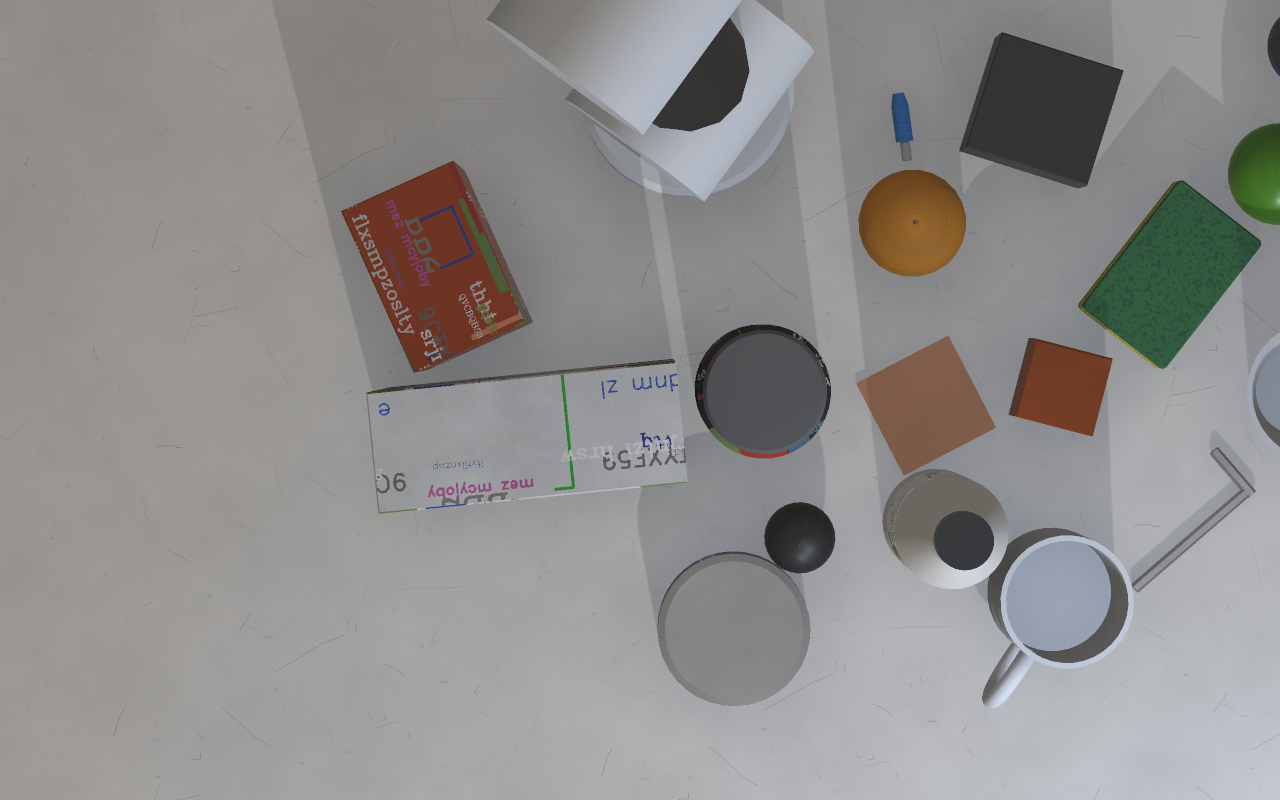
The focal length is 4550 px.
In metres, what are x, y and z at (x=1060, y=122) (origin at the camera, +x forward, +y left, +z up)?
(2.509, -0.232, 0.153)

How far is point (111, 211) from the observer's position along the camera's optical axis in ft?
8.406

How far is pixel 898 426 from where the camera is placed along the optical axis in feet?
8.403

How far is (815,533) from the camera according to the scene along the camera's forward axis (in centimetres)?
252.7

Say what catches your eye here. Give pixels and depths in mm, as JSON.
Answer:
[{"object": "box", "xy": [437, 266], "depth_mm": 2402}, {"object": "sponge", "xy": [1169, 274], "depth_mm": 2533}]

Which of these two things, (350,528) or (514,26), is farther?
(350,528)

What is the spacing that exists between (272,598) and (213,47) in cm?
31.2

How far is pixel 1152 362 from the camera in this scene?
2537 millimetres

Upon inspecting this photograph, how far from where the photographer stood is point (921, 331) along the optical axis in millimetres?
2563

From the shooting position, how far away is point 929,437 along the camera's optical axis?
100.84 inches

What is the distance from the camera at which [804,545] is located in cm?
252.6

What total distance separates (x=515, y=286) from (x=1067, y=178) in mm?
311

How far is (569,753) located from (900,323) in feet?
1.004

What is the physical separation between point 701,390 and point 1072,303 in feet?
0.799

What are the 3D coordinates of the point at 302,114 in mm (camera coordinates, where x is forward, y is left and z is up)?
(2561, 190, 161)

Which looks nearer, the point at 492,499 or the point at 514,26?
the point at 514,26

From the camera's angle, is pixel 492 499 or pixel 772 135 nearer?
pixel 492 499

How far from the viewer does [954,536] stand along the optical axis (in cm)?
233.4
